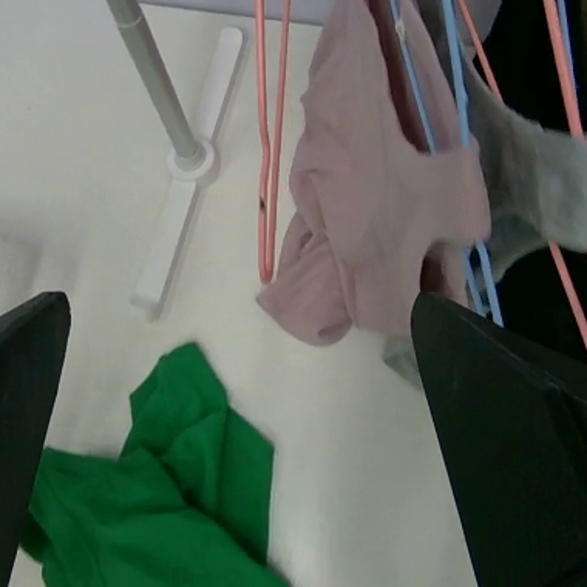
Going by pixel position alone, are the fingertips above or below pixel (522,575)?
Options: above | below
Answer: above
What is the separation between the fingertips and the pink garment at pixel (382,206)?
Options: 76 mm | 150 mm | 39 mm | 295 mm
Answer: 295 mm
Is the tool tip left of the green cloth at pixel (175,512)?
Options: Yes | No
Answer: No
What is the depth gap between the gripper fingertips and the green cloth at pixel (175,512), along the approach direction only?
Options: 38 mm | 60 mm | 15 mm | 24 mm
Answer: 60 mm
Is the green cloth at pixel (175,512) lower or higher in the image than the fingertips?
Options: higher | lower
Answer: lower
